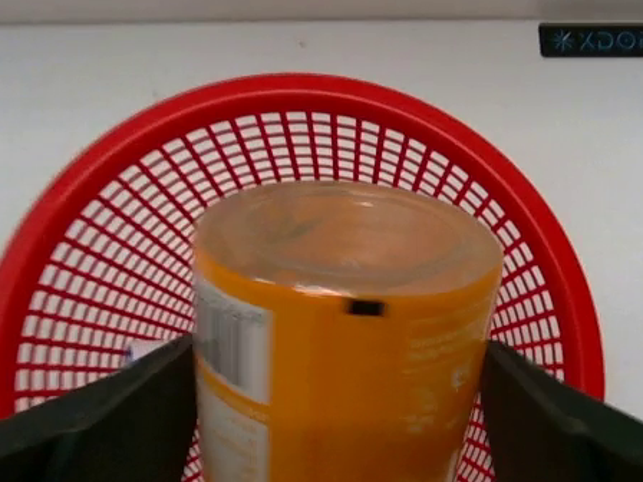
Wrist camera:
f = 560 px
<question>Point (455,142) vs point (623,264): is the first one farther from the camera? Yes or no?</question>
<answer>no</answer>
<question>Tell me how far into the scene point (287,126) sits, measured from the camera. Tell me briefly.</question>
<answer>The camera sees point (287,126) at a depth of 27.4 cm.</answer>
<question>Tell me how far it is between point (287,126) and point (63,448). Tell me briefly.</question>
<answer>The vector from point (287,126) to point (63,448) has a length of 21.1 cm.</answer>
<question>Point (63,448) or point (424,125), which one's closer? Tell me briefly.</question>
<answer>Looking at point (424,125) and point (63,448), what sits nearer the lens is point (63,448).</answer>
